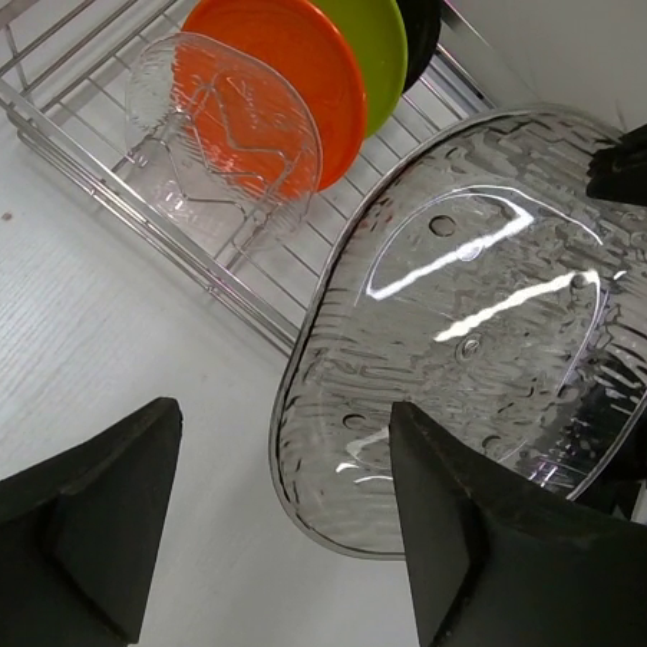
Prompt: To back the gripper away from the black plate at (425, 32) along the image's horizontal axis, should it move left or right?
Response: left

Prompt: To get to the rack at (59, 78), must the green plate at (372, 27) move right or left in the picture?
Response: left

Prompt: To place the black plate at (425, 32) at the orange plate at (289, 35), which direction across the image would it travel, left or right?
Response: left

